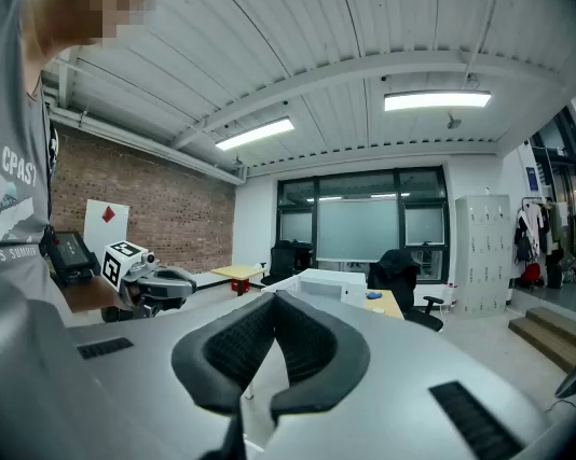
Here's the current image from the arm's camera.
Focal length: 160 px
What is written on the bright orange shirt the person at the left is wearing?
The shirt is grey, not orange.
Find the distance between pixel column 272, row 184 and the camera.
3.82 meters from the camera.
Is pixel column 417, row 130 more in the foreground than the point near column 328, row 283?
nope
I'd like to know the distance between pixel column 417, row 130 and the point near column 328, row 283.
The distance is about 2.89 meters.
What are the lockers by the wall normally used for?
Storing personal belongings.
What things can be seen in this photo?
There is a black gripper, a person in a grey shirt, office chairs, tables, lockers, windows, a brick wall and ceiling lights.
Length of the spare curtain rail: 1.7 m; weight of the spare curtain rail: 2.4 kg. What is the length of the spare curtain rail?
The spare curtain rail is 1.7 m long.
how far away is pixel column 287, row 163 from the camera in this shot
I'd estimate 3.53 meters.
